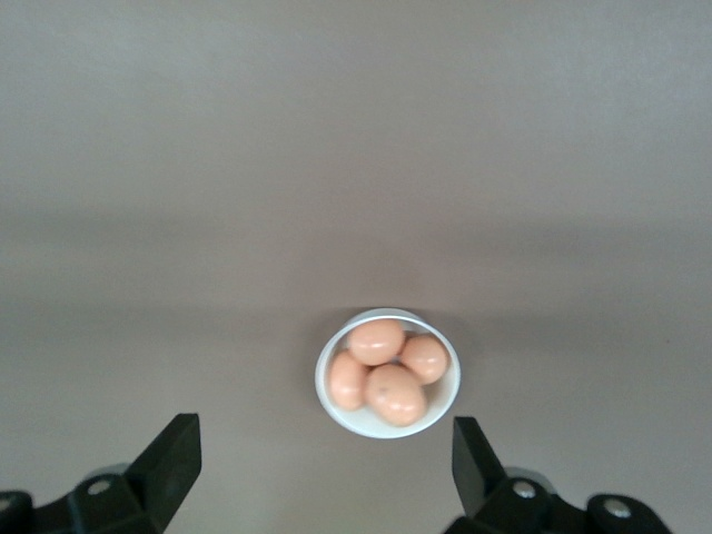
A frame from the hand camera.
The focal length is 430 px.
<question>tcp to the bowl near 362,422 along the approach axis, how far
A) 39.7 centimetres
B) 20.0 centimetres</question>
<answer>B</answer>
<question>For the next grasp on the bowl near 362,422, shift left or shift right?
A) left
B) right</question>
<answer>B</answer>
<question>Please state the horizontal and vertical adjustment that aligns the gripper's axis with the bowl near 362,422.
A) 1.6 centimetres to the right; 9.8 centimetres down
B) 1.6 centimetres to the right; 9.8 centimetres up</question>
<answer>A</answer>
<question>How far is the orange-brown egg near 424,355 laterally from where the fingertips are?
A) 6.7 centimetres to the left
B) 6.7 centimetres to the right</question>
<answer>B</answer>
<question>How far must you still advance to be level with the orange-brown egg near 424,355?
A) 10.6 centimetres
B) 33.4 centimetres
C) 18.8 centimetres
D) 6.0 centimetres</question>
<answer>C</answer>
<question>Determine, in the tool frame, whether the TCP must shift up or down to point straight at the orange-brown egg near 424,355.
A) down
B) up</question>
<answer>A</answer>
